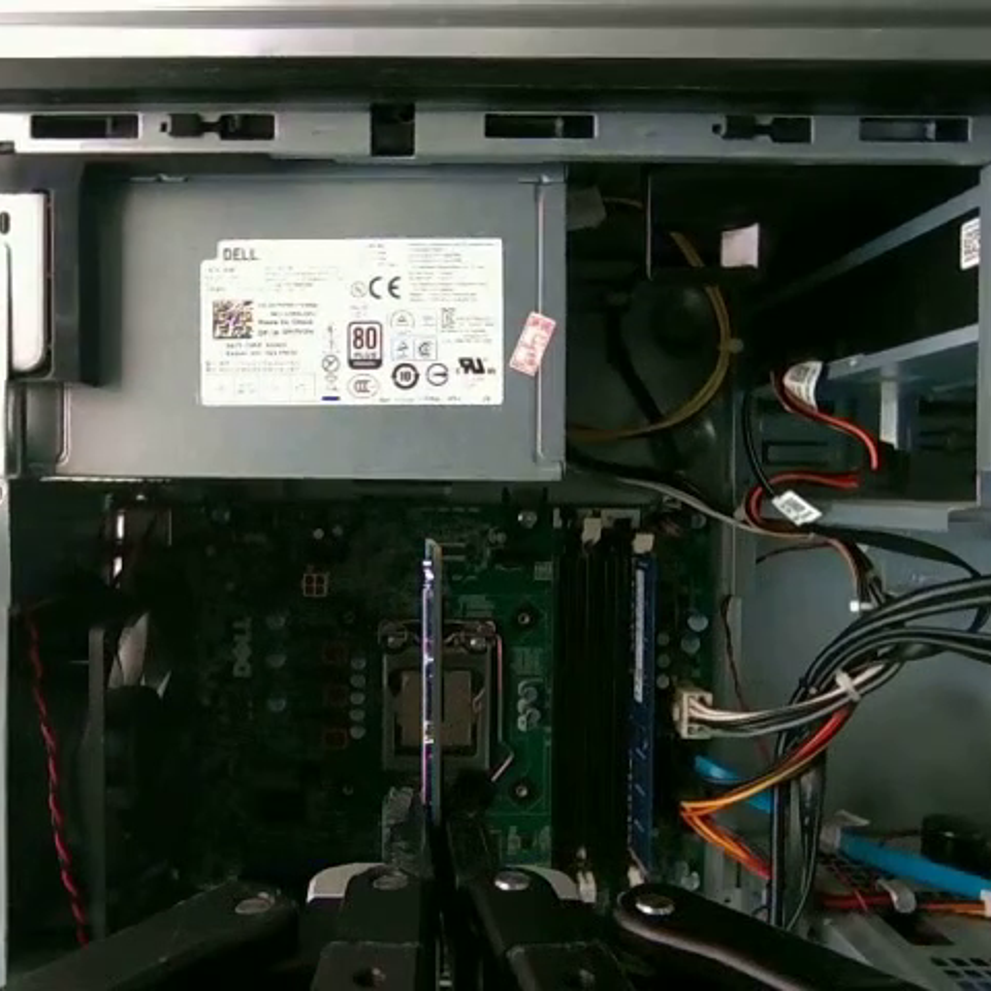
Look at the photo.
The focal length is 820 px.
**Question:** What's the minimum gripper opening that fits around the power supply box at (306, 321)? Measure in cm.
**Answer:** Looks like 7.9 cm.

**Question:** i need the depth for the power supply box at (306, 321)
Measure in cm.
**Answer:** I'd say 21.0 cm.

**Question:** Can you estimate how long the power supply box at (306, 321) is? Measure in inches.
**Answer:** Looks like 4.6 in.

